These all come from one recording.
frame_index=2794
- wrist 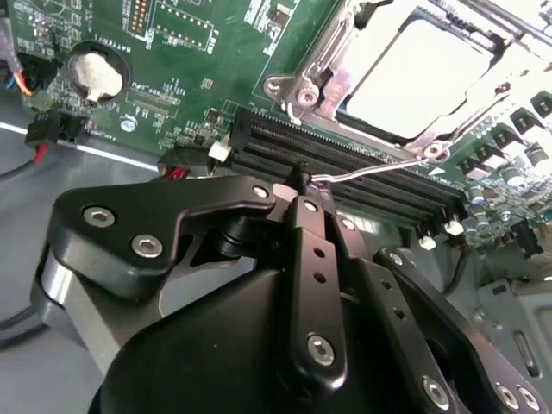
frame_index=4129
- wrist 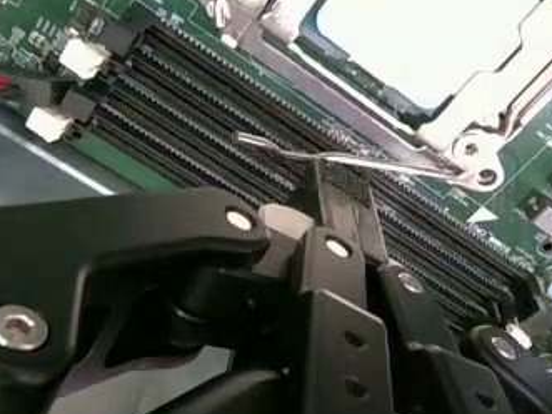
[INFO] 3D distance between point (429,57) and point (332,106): 1.1 inches
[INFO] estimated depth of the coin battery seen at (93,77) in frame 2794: 5.0 inches
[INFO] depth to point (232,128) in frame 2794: 5.7 inches
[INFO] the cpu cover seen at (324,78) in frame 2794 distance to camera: 5.1 inches
